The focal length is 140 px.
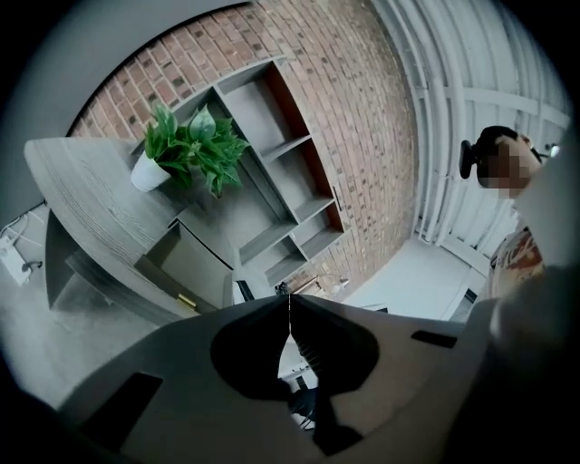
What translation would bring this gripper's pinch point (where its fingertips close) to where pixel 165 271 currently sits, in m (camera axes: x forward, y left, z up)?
(0.112, 0.264, -0.033)

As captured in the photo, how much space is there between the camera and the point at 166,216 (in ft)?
1.058

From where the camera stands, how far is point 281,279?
2.546 feet

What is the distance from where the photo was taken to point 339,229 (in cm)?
81.5

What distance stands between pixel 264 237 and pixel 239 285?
0.280 m

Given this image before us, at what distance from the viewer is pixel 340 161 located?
71.2 centimetres

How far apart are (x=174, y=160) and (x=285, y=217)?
535 mm

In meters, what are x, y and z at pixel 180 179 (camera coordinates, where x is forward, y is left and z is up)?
(0.302, 0.290, 0.136)

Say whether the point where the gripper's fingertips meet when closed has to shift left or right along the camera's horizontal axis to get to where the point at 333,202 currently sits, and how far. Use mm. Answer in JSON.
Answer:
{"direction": "right", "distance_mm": 220}

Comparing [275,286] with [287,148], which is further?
[275,286]

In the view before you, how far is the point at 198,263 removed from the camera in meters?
0.343

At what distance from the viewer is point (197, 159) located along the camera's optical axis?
0.993ft

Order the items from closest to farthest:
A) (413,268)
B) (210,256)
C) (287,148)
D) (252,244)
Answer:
(210,256) < (287,148) < (252,244) < (413,268)

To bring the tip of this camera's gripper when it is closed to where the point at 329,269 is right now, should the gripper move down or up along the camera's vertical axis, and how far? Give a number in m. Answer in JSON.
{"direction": "down", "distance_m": 0.304}

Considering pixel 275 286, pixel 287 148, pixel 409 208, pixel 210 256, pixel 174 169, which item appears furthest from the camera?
pixel 409 208

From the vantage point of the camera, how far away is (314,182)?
701 millimetres

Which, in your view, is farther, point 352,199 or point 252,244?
point 352,199

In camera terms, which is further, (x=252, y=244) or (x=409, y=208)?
(x=409, y=208)

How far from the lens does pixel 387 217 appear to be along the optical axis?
117.8 centimetres

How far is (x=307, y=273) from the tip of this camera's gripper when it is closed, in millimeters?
1023

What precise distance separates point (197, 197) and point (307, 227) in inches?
24.22

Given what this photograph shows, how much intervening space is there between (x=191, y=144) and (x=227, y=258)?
348mm

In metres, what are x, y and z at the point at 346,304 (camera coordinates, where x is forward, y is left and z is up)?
(1.665, -0.800, -1.019)

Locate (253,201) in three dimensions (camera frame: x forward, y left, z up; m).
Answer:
(0.629, 0.166, 0.134)

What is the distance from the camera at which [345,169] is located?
748 mm

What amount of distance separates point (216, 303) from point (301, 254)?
595 mm

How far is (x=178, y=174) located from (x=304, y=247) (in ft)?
2.423
